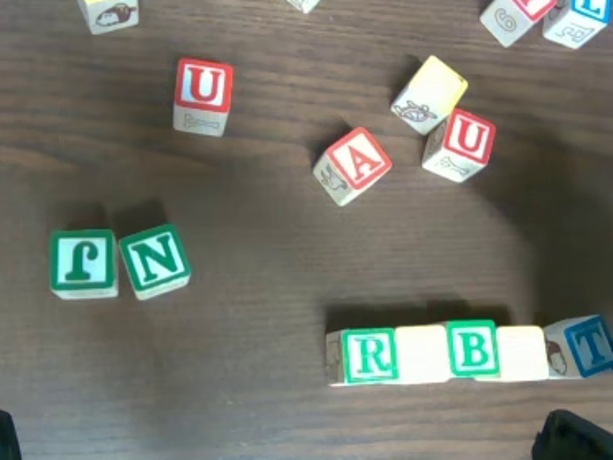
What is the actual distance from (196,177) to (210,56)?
0.080m

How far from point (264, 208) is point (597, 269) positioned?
22.6cm

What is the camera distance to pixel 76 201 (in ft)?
0.955

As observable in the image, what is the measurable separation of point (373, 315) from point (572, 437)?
23.4 cm

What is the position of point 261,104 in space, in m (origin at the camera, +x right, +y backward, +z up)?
(-0.029, -0.334, 0.077)

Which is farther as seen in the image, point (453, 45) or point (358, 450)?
point (453, 45)

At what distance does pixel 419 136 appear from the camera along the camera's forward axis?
357 millimetres

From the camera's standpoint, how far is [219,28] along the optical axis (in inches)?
13.41

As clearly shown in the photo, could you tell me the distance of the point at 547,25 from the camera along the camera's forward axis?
1.302 ft

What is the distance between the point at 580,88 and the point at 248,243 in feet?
0.893

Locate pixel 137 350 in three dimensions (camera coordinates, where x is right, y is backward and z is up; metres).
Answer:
(-0.091, -0.279, -0.064)

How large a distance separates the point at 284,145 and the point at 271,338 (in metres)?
0.117

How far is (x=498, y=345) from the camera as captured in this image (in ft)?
0.980

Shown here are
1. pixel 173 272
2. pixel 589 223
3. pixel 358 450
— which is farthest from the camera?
pixel 589 223

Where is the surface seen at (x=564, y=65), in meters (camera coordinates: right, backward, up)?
(0.186, -0.403, 0.119)

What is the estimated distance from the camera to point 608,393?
13.56 inches

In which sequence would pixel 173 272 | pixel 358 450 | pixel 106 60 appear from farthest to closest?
pixel 106 60
pixel 358 450
pixel 173 272

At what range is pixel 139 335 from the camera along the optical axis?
281mm

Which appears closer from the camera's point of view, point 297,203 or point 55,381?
point 55,381

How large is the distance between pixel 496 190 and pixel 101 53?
0.264 meters

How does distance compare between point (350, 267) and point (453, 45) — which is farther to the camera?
point (453, 45)

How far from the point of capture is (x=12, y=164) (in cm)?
28.7

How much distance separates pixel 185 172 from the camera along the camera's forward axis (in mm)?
311
